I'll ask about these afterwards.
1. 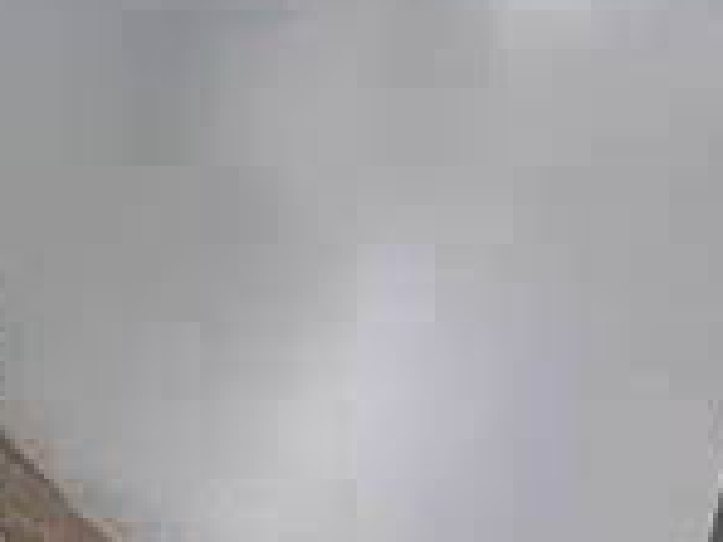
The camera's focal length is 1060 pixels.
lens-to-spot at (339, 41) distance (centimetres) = 28.6
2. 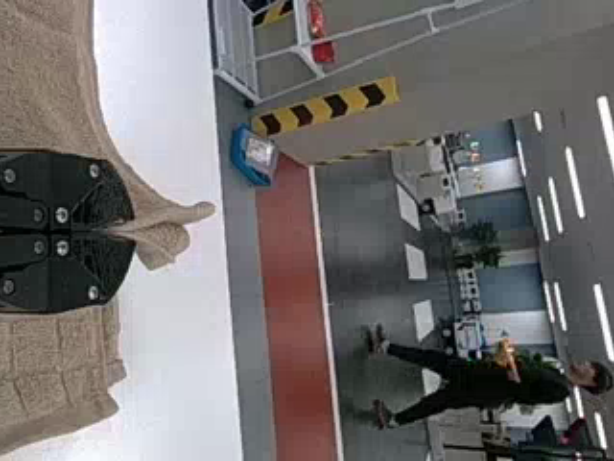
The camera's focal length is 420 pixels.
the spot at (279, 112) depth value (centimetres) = 222.9
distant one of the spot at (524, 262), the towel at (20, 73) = spot at (524, 262)
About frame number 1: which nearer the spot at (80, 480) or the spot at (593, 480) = spot at (80, 480)
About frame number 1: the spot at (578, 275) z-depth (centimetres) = 36.1
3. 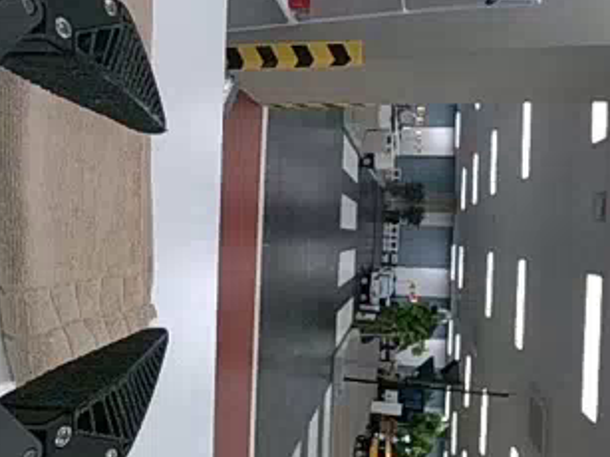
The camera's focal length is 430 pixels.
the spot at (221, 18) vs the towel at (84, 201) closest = towel at (84, 201)
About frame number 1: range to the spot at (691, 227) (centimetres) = 42.8
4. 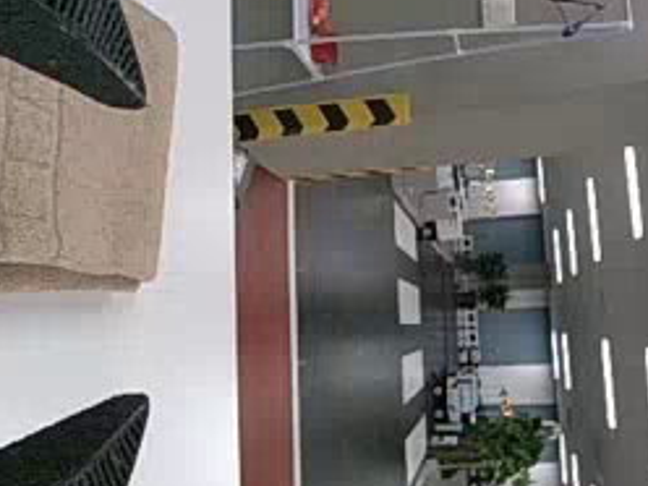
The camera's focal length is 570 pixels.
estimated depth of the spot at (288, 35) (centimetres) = 235.0
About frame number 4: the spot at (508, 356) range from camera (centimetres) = 1122.9
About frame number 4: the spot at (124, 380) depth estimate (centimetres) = 39.7
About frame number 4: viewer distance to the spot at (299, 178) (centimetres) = 319.5
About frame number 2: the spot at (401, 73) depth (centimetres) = 199.6
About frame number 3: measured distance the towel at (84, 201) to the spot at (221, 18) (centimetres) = 36.1
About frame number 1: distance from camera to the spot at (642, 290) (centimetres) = 39.2
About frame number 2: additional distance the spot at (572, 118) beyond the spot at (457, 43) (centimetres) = 508.6
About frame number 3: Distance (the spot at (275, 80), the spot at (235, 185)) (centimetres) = 70.5
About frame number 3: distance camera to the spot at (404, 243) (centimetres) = 1160.0
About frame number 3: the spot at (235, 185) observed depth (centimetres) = 280.2
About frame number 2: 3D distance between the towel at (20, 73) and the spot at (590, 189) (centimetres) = 792.4
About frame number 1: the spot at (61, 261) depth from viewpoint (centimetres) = 21.5
